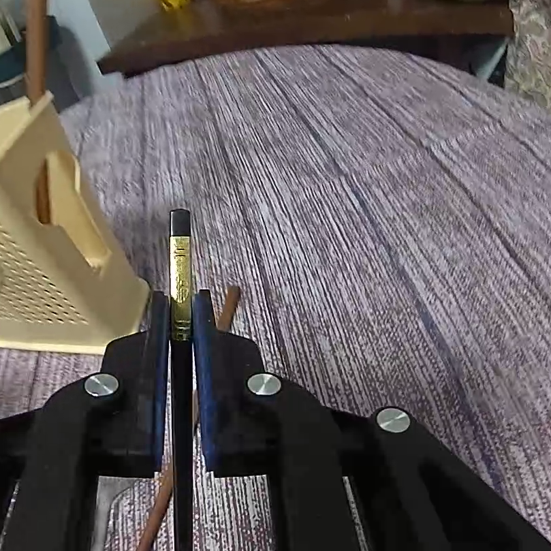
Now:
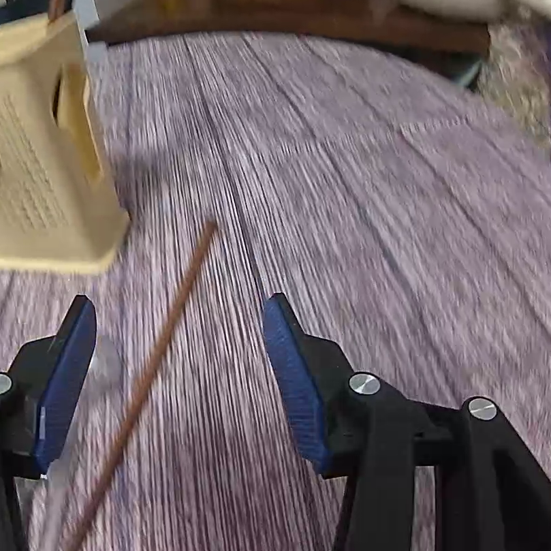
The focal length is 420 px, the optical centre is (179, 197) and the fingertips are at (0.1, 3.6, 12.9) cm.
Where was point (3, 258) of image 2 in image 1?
[25, 342]
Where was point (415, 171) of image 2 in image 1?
[449, 198]
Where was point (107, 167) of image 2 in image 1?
[115, 240]
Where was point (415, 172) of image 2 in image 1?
[449, 200]
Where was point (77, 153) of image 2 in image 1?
[75, 245]
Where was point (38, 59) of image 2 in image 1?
[7, 166]
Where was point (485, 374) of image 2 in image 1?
[525, 441]
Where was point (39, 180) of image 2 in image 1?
[39, 277]
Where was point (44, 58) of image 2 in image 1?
[17, 158]
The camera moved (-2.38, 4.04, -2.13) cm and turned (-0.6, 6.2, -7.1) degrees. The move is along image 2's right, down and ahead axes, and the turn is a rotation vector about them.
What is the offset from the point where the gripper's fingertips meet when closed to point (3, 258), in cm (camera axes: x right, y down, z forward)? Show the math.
Match in image 1: (25, 342)
Lens distortion: too large to triangulate
Estimated depth ≈ 28.8 cm
Right of the camera ≈ -13.0 cm
Down from the camera ≈ 4.5 cm
Offset = (right, down, depth) − fingertips = (-13.0, 4.5, 28.8) − (0.1, 3.6, 12.9) = (-13.1, 0.9, 15.9) cm
Between the fingers? no
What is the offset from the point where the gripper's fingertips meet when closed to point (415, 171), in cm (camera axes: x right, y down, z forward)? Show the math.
Match in image 1: (449, 198)
Lens distortion: too large to triangulate
Estimated depth ≈ 29.1 cm
Right of the camera ≈ 18.4 cm
Down from the camera ≈ -2.0 cm
Offset = (right, down, depth) − fingertips = (18.4, -2.0, 29.1) − (0.1, 3.6, 12.9) = (18.3, -5.6, 16.2) cm
Between the fingers? no
